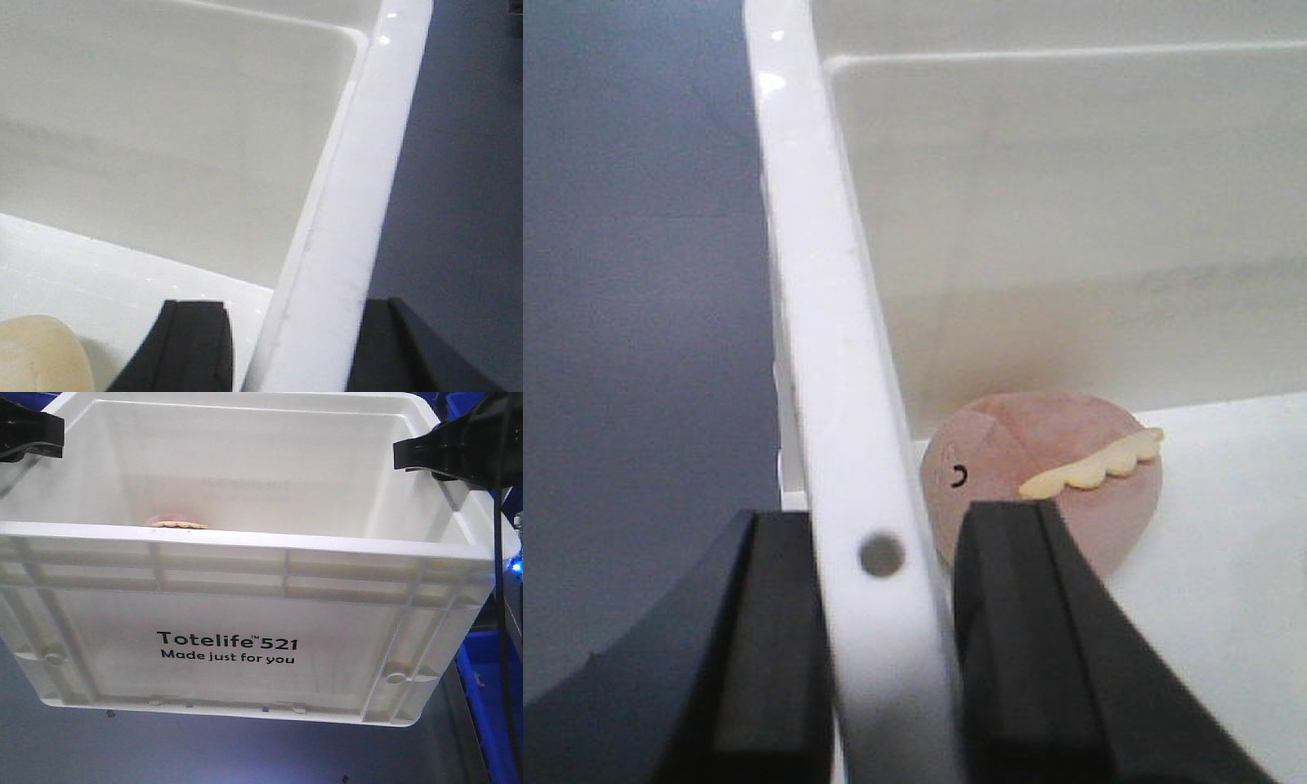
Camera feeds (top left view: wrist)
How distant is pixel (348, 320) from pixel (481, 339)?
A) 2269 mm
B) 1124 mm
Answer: B
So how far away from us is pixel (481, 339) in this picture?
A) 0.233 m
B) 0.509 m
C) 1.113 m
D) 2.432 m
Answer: C
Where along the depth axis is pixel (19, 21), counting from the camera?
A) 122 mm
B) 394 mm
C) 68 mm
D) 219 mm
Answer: D
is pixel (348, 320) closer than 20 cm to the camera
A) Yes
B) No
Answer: A
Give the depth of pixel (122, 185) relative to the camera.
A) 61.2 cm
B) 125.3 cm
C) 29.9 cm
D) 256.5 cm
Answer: C
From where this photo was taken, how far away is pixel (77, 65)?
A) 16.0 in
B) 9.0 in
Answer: B
